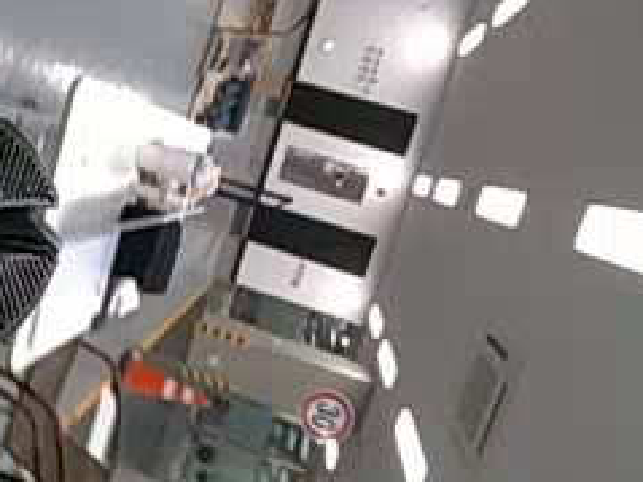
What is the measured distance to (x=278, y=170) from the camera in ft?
34.531

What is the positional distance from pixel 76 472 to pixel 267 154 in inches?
342.69

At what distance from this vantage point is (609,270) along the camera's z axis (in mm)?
3266

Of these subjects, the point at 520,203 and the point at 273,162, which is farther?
the point at 273,162

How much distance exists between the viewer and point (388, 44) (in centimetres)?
1016.9

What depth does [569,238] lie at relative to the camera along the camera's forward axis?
3.876 m

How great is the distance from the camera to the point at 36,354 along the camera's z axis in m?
1.174

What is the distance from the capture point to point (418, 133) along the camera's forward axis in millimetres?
10355

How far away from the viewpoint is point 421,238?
839.1 centimetres

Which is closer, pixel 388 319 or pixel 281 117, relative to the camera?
pixel 388 319

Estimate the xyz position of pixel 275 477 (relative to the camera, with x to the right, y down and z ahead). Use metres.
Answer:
(-0.862, 4.288, 10.578)

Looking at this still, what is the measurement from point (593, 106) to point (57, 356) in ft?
12.365

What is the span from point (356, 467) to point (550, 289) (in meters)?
4.657

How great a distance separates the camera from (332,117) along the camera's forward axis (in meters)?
10.383

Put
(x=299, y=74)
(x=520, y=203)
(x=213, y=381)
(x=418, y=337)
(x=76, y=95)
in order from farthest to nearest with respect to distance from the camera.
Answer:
(x=299, y=74)
(x=213, y=381)
(x=418, y=337)
(x=520, y=203)
(x=76, y=95)

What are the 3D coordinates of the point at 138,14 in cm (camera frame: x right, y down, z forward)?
(-96.9, -119.9, 294.8)

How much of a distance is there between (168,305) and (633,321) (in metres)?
4.670

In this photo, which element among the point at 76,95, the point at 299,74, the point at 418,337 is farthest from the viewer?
the point at 299,74

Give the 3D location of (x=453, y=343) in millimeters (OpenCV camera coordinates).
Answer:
(1153, 918, 5462)

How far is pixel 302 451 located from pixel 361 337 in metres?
2.299

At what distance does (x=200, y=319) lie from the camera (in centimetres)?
857.6

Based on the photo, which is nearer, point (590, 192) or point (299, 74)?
point (590, 192)

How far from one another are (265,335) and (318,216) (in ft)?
9.237
